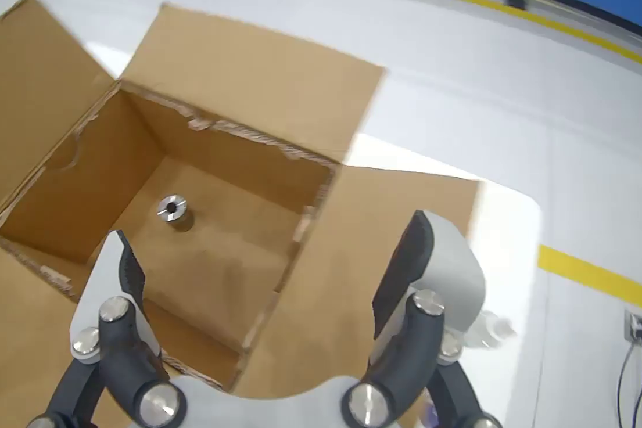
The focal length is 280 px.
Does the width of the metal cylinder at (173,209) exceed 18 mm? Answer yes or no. Yes.
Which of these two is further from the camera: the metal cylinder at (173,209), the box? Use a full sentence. Between the metal cylinder at (173,209) and the box, the greater distance from the camera belongs to the metal cylinder.
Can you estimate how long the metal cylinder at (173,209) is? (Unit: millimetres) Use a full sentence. The maximum extent of the metal cylinder at (173,209) is roughly 58 mm.
